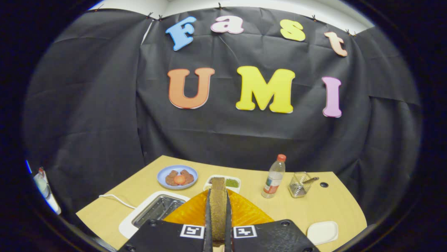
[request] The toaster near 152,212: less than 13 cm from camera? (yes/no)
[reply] No.
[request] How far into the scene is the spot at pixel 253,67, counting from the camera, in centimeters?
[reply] ~75.5 cm.
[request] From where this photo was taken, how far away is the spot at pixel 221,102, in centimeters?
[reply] ~82.8 cm.
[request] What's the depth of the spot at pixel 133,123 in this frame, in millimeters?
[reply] ~829 mm.
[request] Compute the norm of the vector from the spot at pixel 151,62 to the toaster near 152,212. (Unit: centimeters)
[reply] ~102.6 cm.
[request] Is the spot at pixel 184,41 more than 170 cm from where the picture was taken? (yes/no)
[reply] No.
